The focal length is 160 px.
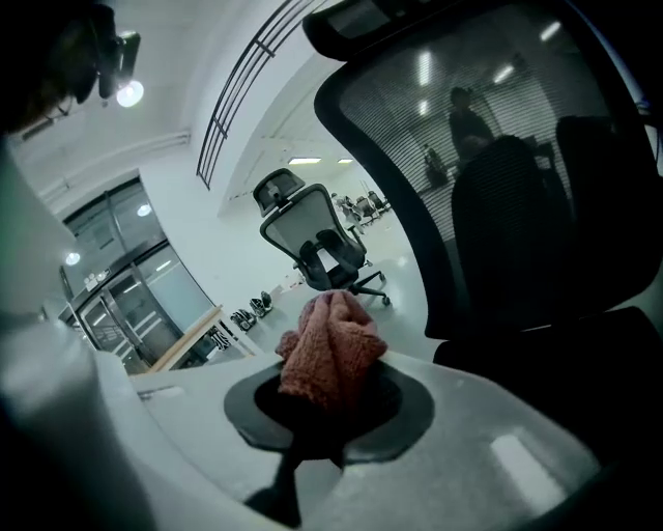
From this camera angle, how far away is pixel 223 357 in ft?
6.938

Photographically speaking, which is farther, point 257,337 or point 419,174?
point 257,337

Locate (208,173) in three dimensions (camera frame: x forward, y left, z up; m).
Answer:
(2.552, 2.702, 2.011)

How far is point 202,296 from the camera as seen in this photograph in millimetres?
2666

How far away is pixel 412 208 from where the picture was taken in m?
0.196

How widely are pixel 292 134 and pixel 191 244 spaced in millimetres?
2916

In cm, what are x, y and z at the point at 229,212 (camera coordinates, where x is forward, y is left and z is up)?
(319.5, 246.6, 129.1)

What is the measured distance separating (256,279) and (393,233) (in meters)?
3.302

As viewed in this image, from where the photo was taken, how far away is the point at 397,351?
0.787 m

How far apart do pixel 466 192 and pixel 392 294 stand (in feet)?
3.955

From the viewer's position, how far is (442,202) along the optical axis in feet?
0.551

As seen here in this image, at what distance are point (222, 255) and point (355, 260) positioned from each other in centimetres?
311.2

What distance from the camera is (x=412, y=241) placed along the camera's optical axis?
0.210m

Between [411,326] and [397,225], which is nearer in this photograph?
[411,326]

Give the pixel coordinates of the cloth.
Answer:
(329, 348)

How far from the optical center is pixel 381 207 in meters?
5.859

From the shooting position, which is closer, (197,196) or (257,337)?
(257,337)

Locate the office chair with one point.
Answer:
[498, 156]

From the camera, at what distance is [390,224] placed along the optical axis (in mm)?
4250
